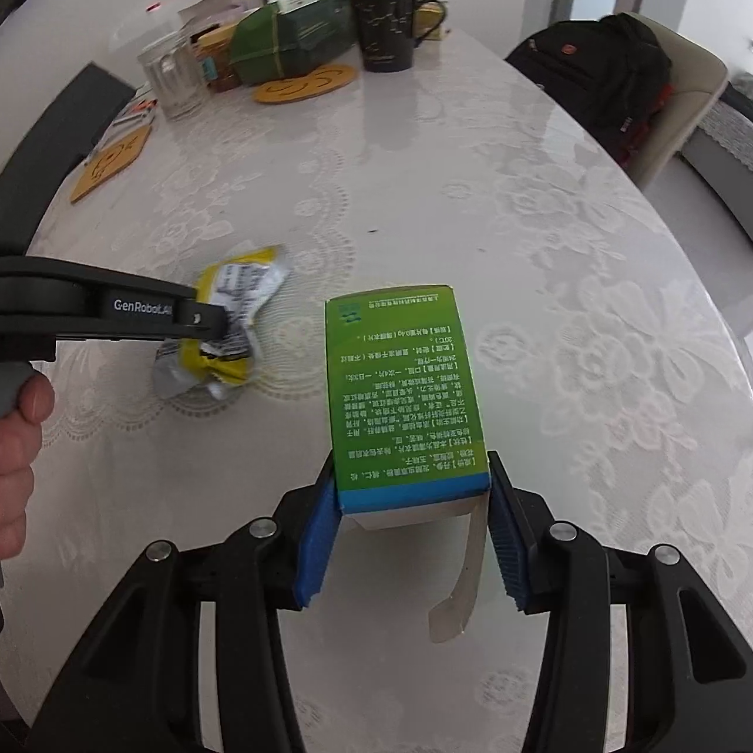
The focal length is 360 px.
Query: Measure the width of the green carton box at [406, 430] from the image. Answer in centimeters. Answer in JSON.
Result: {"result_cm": 4}
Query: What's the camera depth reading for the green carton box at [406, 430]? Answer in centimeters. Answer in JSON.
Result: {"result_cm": 11}
